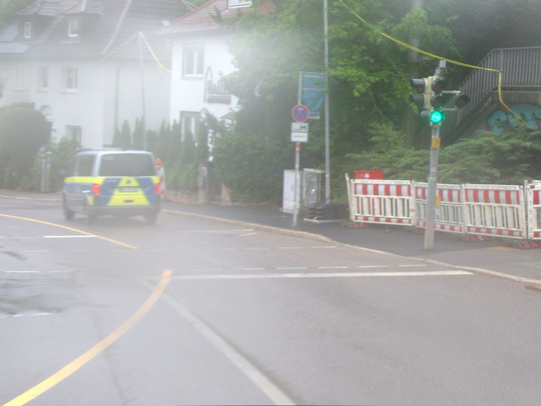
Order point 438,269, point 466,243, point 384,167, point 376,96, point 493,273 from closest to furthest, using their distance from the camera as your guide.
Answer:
point 493,273, point 438,269, point 466,243, point 384,167, point 376,96

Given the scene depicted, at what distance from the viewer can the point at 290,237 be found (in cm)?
2539

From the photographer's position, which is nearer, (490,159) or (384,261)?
(384,261)

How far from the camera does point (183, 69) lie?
1887 inches

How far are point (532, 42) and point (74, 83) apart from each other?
1215 inches

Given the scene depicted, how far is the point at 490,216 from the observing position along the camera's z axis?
22.5 m

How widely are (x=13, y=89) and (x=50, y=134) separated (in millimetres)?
9789

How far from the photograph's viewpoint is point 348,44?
31.7 meters

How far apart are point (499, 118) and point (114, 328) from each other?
1849cm

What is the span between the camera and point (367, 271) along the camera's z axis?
18093 millimetres

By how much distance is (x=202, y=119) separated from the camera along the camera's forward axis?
152ft

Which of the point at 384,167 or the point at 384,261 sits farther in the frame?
the point at 384,167

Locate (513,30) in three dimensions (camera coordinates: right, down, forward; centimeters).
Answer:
(657, -462, 3132)

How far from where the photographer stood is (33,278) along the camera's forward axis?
16.4 meters

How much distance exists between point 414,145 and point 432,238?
9473 millimetres

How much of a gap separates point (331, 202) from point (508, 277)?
14201mm

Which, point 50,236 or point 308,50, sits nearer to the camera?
point 50,236

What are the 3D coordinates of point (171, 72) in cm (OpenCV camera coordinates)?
(-470, -615, 5496)

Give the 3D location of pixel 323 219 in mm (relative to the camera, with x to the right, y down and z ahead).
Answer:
(1318, 416, 29001)

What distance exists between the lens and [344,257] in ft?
67.8

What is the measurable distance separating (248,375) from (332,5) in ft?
71.8

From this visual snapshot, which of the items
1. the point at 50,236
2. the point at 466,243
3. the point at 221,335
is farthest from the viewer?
the point at 50,236

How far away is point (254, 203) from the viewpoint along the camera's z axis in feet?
121
